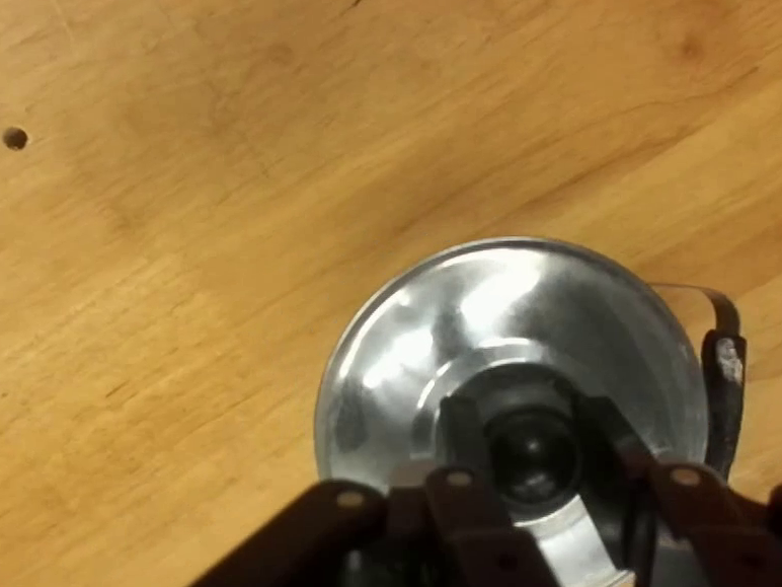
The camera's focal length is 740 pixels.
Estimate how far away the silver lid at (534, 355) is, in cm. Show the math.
Real size ≈ 9.0 cm
Endpoints: (325, 375), (689, 341)
Size in pixels = sqrt((689 - 325)^2 + (375 - 341)^2) = 366 px
Depth = focal length * real size / size in pixels = 740 * 9.0 / 366 = 18.2 cm
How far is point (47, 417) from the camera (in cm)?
32.9
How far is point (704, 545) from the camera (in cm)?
10.3
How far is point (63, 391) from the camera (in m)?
0.328
